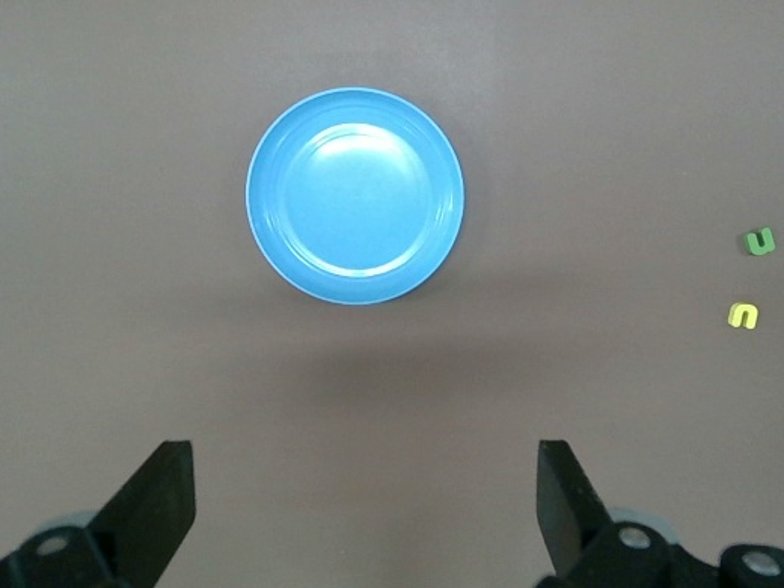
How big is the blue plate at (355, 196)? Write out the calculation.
Physical span ≈ 20.0 cm
Edges: (245, 196), (465, 196)
Apparent span = 465 − 245 = 220 px
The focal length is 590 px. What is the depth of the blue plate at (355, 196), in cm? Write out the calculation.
Depth = focal length × physical span ÷ apparent span = 590 × 20.0 ÷ 220 = 53.6 cm
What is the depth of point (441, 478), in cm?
58.8
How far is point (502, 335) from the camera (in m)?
0.570
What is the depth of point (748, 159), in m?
0.550
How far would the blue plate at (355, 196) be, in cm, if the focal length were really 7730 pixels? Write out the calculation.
Depth = focal length × physical span ÷ apparent span = 7730 × 20.0 ÷ 220 = 702.7 cm
